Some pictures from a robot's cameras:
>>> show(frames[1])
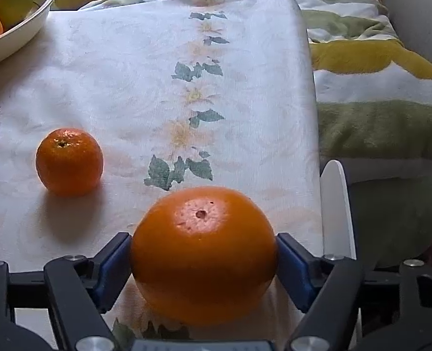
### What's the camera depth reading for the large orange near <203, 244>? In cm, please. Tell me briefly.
Somewhere near 11.2 cm.

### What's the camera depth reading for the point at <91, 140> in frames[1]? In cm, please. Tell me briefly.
17.5 cm or so.

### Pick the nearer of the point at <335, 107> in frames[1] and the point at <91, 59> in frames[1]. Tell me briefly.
The point at <91, 59> in frames[1] is the nearer one.

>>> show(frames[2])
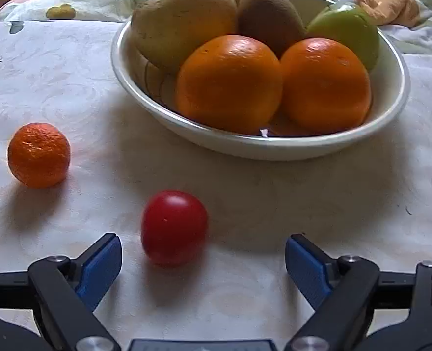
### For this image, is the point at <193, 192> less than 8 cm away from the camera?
nope

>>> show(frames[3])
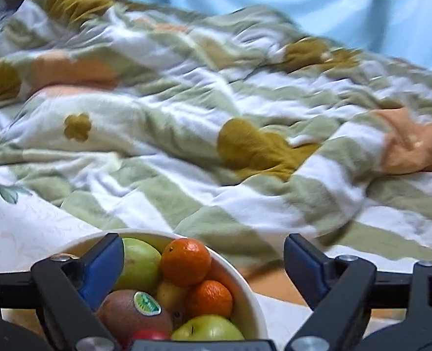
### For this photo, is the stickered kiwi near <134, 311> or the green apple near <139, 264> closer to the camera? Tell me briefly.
The stickered kiwi.

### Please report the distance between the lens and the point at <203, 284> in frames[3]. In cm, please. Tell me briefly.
Roughly 25.1 cm.

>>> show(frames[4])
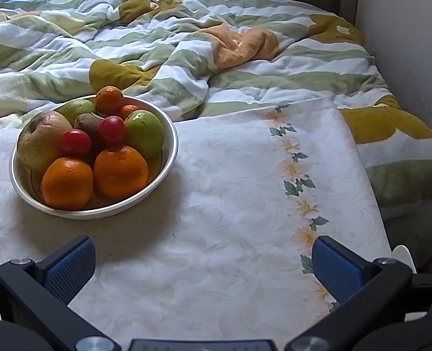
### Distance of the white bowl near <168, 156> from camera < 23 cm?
nope

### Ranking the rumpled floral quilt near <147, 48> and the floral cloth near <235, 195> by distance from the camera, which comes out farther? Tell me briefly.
It would be the rumpled floral quilt.

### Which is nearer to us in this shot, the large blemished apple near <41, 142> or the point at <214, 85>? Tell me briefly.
That's the large blemished apple near <41, 142>.

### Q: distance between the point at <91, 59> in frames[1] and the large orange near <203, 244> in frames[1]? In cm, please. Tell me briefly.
I'd say 21.0 cm.

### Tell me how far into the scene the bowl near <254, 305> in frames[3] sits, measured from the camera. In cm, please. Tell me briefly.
23.9 cm.

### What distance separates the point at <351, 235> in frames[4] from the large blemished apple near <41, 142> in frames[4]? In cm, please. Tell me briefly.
It comes to 33.1 cm.

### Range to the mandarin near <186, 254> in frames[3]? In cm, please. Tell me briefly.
25.2 cm.

